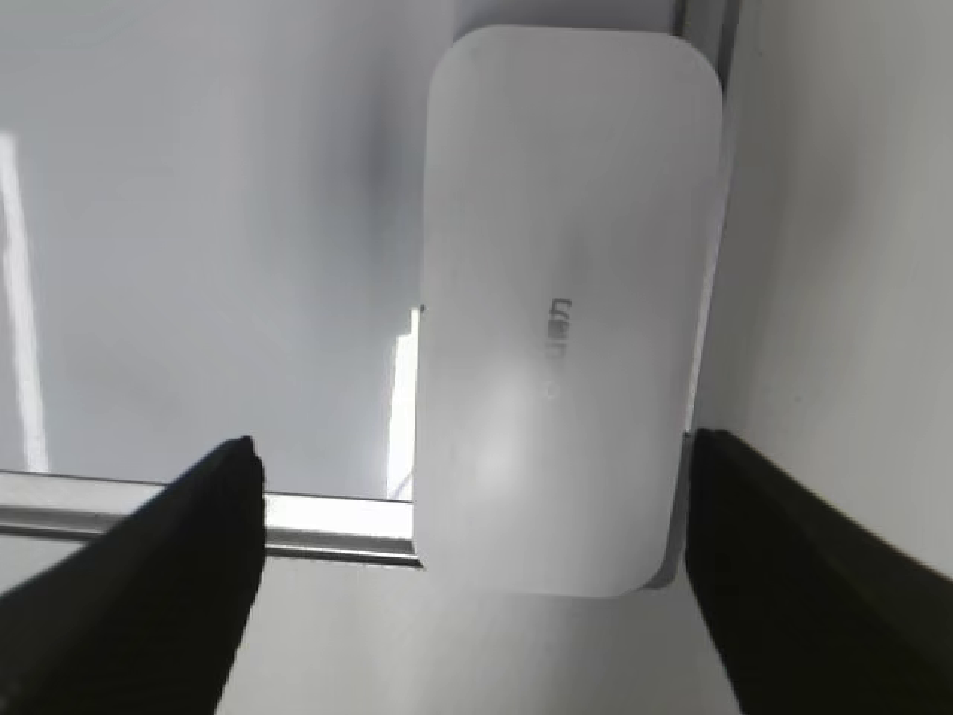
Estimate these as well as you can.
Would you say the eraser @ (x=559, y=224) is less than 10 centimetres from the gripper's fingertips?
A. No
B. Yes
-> B
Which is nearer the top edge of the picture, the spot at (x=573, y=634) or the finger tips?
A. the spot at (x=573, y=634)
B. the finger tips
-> B
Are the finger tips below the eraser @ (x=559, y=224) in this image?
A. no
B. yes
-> B
